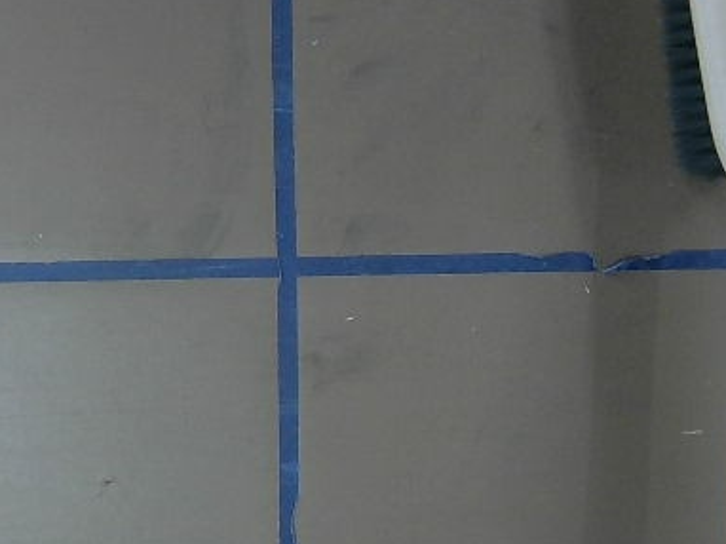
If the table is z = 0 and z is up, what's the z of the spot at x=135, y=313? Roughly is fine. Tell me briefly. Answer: Its height is 0.00 m.
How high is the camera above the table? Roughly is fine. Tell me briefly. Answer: It's 0.44 m up.
